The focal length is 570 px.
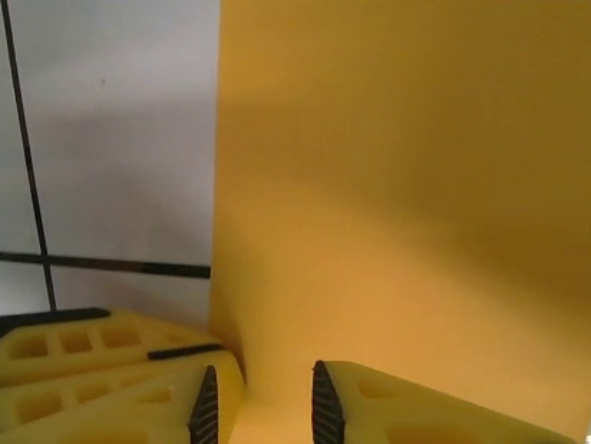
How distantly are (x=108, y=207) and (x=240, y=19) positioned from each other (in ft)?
0.248

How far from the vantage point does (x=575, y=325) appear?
11.3 centimetres

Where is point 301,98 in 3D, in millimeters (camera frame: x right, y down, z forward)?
(1, -29, 132)

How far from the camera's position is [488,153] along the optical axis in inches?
4.50

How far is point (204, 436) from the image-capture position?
0.295 feet

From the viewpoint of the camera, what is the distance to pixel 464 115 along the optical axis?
11.5 cm

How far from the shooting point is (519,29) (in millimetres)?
106

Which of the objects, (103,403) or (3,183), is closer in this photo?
(103,403)

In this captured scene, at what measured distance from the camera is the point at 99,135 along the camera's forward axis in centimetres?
17.1

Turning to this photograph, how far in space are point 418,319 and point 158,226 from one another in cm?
7.9

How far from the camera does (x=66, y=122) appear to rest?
6.99 inches

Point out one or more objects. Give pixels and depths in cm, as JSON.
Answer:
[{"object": "white tabletop", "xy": [111, 105], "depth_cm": 16.5}]

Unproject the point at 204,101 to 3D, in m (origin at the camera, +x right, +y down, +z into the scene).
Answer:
(-0.024, -0.032, 0.147)

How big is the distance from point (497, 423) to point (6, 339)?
121 millimetres

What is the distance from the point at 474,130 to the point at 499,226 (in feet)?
0.065

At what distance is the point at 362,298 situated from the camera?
0.446 ft

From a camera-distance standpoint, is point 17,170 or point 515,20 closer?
point 515,20

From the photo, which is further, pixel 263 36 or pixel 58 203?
pixel 58 203
